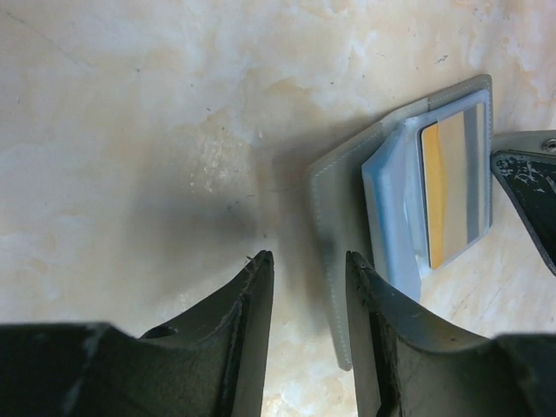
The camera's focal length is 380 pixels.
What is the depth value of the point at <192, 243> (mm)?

145 mm

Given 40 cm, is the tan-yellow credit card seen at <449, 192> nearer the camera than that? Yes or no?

Yes

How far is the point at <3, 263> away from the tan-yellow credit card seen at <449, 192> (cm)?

20.0 cm

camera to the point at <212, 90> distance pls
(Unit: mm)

134 mm

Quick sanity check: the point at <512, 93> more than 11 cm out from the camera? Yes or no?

Yes

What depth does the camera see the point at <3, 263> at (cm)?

11.5 cm

